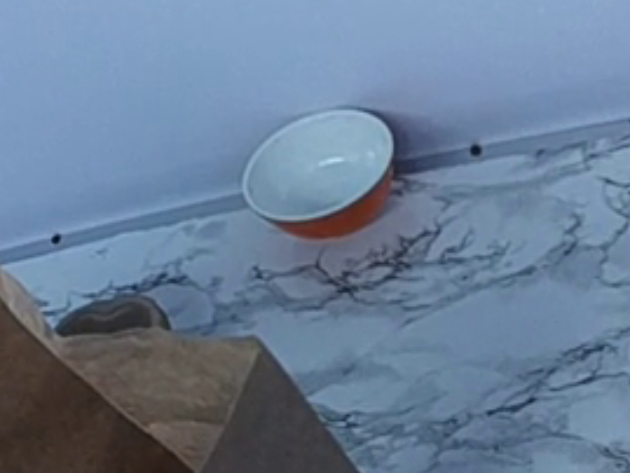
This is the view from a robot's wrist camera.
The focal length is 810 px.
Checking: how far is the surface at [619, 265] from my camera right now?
It's roughly 513 mm from the lens.
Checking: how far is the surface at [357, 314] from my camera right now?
It's roughly 562 mm from the lens.
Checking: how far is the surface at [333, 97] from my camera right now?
It's roughly 635 mm from the lens.
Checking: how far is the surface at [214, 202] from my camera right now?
It's roughly 705 mm from the lens.
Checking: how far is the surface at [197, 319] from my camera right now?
It's roughly 614 mm from the lens.
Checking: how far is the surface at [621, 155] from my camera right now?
It's roughly 578 mm from the lens.
